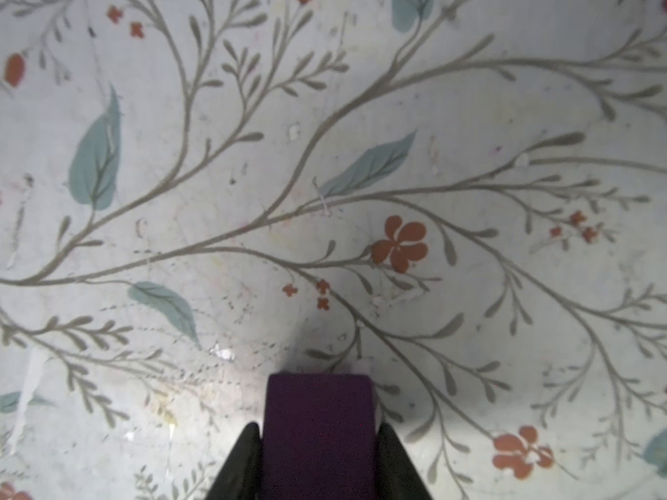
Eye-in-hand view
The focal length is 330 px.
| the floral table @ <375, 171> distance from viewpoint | 93 mm. |
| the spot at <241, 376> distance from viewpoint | 105 mm. |
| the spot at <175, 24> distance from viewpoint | 87 mm. |
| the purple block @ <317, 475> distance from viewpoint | 79 mm. |
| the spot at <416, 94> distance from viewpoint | 89 mm. |
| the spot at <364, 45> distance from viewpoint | 87 mm. |
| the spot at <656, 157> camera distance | 92 mm. |
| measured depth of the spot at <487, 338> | 101 mm. |
